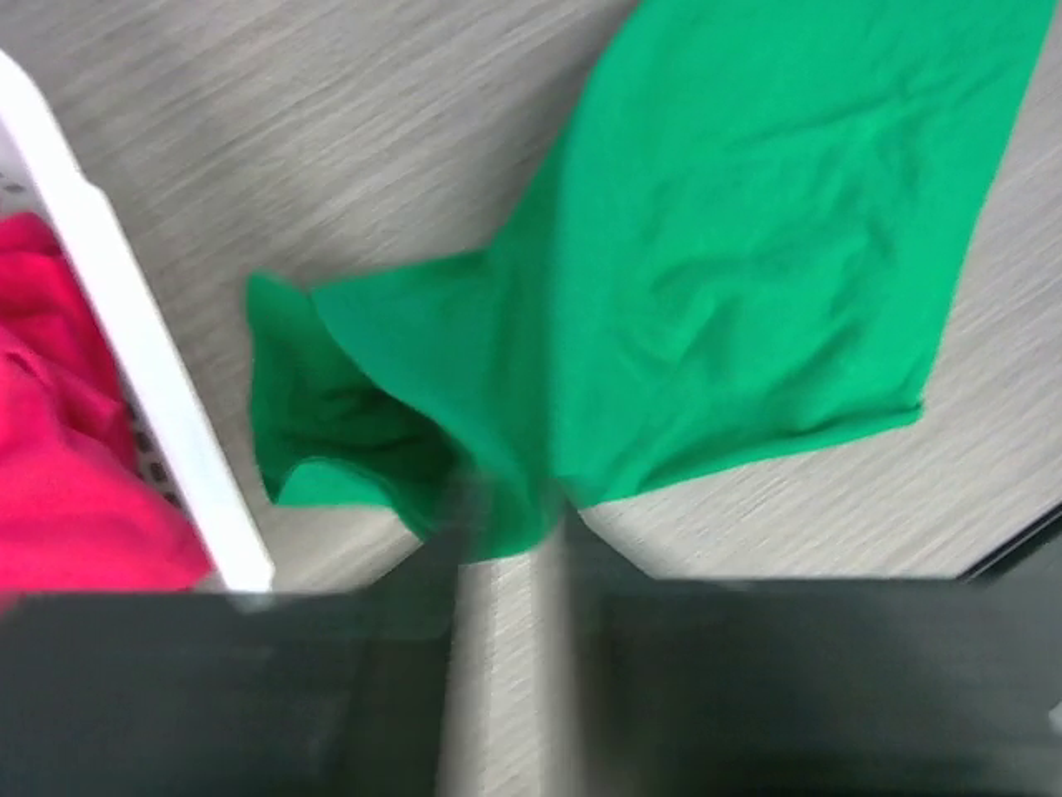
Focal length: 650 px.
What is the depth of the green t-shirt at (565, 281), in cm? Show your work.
True span ≈ 41.2 cm
Opposite edges: (253, 385), (1009, 134)
Apparent span = sqrt((1009 - 253)^2 + (385 - 134)^2) = 797 px
Depth = focal length * true span / apparent span = 650 * 41.2 / 797 = 33.6 cm
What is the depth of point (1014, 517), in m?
0.408
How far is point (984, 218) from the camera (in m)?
0.372
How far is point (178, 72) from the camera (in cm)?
28.9
